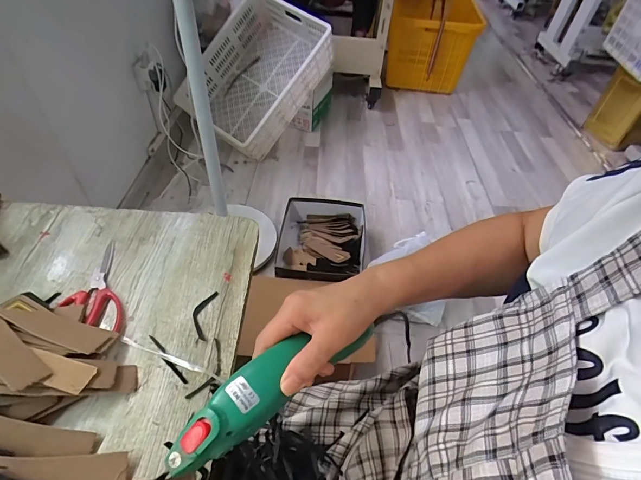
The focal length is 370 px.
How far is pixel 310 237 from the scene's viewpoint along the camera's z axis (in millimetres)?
1337

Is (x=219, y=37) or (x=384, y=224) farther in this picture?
(x=219, y=37)

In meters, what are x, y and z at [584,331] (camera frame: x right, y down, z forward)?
(0.159, 0.055, 0.221)

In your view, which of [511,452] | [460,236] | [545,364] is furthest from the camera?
[460,236]

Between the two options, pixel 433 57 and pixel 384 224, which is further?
pixel 433 57

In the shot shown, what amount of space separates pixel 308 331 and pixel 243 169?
57.50 inches

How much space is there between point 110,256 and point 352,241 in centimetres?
84.1

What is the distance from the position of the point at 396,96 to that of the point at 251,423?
2.144 meters

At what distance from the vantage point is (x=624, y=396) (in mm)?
183

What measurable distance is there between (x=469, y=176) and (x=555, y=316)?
5.201 feet

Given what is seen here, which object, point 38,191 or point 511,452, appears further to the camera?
point 38,191

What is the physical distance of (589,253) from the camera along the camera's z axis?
0.824ft

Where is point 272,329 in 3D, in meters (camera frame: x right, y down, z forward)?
(-0.041, 0.077, 0.316)

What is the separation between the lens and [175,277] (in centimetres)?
55.0

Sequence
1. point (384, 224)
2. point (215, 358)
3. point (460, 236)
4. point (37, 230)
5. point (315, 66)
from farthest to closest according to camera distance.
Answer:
point (315, 66) → point (384, 224) → point (37, 230) → point (215, 358) → point (460, 236)

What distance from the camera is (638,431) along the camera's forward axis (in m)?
0.176

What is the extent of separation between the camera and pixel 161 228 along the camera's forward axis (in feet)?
2.048

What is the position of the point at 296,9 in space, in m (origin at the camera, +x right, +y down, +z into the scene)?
(-0.107, -1.025, 1.635)

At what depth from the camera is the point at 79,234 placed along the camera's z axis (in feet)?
1.986

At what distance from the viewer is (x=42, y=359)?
41.0 centimetres

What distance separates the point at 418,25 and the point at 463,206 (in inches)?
44.49

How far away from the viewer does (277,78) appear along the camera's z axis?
179.9 centimetres

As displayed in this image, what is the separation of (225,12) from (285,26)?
0.286m
